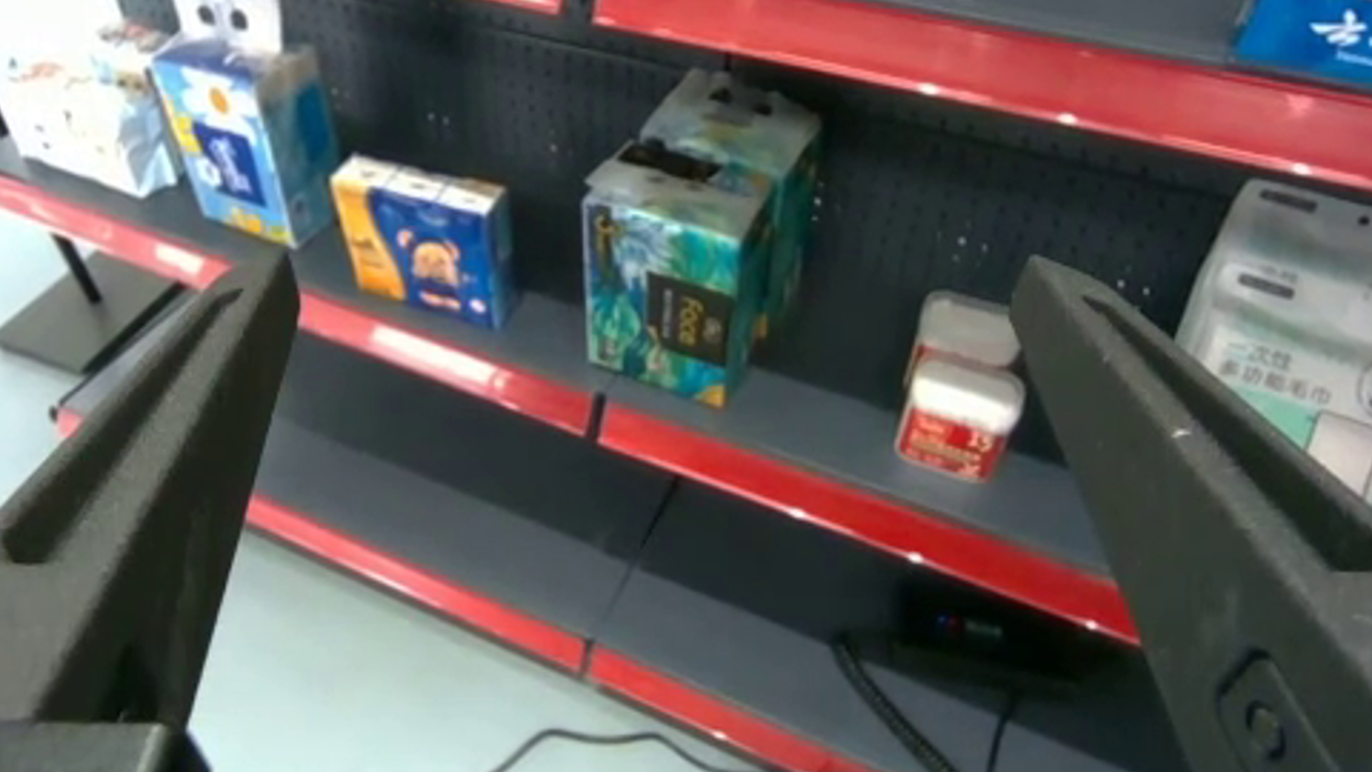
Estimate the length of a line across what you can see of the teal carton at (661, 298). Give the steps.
Physical size ≈ 19.6 cm
Endpoints: (645, 382), (691, 155)
Size in the image = √((691 − 645)² + (382 − 155)²) = 232 px
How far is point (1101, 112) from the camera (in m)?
0.47
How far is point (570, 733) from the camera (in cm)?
104.5
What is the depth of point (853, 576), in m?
1.06
